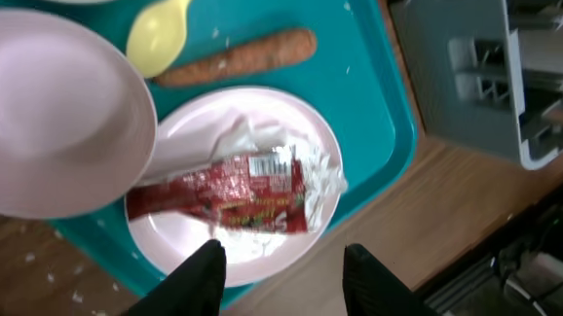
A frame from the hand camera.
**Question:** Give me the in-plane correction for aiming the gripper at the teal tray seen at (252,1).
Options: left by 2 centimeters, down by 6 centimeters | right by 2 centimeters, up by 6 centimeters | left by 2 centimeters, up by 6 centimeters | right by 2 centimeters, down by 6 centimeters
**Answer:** left by 2 centimeters, up by 6 centimeters

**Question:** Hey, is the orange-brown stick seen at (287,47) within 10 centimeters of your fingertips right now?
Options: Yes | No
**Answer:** No

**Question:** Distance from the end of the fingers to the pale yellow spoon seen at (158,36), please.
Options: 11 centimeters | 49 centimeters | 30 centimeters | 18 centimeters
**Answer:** 18 centimeters

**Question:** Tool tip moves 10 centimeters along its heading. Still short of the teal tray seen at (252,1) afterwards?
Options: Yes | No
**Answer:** Yes

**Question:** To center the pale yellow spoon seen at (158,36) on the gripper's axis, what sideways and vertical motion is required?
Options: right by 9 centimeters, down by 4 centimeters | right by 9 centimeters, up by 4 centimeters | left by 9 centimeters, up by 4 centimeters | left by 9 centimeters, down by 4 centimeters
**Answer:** left by 9 centimeters, up by 4 centimeters

